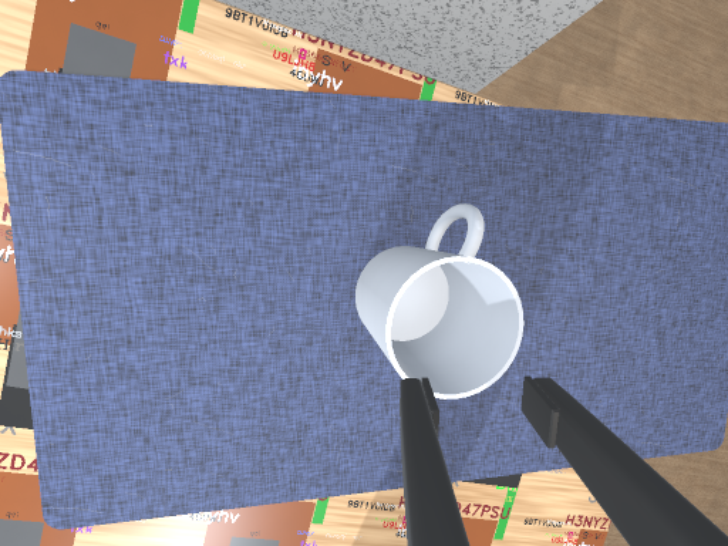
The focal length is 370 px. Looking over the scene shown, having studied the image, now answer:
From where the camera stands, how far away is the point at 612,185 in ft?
1.140

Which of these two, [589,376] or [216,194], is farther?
[589,376]

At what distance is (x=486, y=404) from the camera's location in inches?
13.88

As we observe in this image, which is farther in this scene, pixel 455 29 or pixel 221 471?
pixel 455 29

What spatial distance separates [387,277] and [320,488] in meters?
0.218

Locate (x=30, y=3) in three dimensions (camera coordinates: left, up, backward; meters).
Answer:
(0.226, 0.183, -0.251)

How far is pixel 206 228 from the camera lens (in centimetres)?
28.8

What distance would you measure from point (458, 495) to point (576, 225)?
282mm

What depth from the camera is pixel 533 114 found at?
1.066 feet

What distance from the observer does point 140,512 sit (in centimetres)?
30.6

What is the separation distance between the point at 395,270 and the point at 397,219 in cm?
8.9

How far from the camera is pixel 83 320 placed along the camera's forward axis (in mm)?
280

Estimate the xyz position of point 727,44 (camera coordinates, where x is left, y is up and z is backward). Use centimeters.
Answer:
(-131.2, 82.4, -133.9)

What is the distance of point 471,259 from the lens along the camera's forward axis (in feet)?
0.700

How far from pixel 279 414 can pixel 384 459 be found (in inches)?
4.21

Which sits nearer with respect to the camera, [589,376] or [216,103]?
[216,103]

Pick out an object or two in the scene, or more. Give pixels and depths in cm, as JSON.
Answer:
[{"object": "mug", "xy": [442, 310], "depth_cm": 32.8}]

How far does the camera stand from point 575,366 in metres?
0.365
